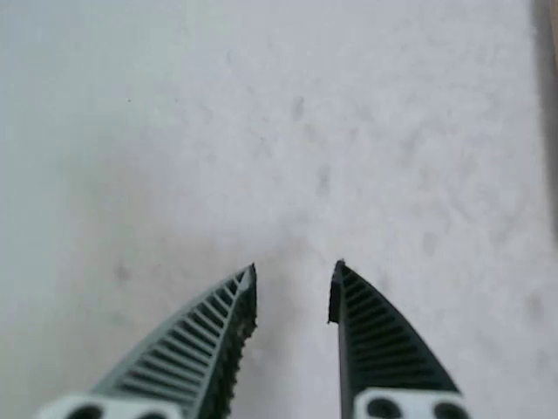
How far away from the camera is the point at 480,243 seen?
0.456ft

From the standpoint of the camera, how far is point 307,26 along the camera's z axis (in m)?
0.168

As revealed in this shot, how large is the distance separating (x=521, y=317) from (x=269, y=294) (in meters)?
0.085

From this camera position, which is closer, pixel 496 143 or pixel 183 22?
pixel 496 143

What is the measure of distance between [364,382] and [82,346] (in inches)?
4.49

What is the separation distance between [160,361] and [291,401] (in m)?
0.067

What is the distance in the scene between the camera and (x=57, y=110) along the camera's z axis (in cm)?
17.8

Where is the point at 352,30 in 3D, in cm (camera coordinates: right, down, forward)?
(3.4, -7.2, 16.5)

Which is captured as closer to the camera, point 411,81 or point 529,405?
point 529,405

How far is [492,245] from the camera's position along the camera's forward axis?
138 mm

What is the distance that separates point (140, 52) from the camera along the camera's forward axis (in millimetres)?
178

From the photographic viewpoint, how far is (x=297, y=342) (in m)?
0.141

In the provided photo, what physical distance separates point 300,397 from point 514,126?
0.407 feet

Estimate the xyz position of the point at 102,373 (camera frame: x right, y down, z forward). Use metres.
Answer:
(-0.063, 0.063, 0.149)

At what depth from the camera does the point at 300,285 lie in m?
0.145

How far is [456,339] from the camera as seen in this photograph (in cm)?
13.4

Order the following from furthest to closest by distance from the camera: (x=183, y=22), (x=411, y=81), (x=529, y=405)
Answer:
1. (x=183, y=22)
2. (x=411, y=81)
3. (x=529, y=405)

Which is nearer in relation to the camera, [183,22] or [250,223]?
[250,223]

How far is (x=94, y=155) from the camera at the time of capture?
170 millimetres

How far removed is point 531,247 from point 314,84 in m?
0.099

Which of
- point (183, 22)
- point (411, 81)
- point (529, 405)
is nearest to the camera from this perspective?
point (529, 405)

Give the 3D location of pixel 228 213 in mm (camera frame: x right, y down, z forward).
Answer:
(-16, 3, 155)

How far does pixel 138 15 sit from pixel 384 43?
111mm
